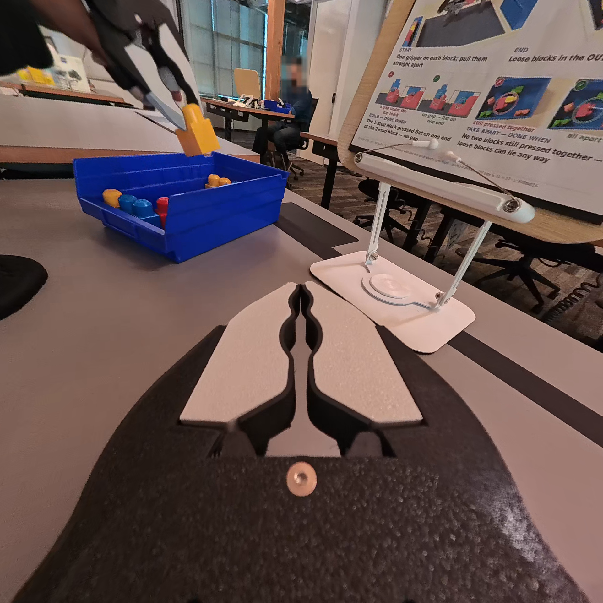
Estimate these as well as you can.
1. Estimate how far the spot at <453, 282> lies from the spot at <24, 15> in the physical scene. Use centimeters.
56.3 centimeters
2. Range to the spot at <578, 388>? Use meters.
0.292 meters
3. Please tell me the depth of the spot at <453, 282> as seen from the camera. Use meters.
0.337 meters
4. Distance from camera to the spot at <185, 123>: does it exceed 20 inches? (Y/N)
N
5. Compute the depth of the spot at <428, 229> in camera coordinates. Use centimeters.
298.0 centimeters
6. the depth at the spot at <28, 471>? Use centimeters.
16.4 centimeters
